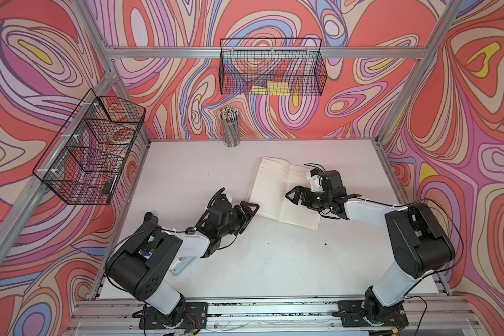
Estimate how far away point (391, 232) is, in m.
0.511
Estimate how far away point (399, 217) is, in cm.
50.3
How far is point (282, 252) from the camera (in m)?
0.877
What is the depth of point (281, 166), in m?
1.073
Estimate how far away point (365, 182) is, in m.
1.073
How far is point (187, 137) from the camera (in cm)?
125.2
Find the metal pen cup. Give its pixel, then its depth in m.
(230, 119), 1.077 m
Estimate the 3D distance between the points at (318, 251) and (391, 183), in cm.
48.4
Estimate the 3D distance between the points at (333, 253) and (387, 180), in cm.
44.5
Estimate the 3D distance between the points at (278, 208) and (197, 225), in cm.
33.9
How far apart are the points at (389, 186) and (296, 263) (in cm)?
54.3
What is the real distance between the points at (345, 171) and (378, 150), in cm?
25.8
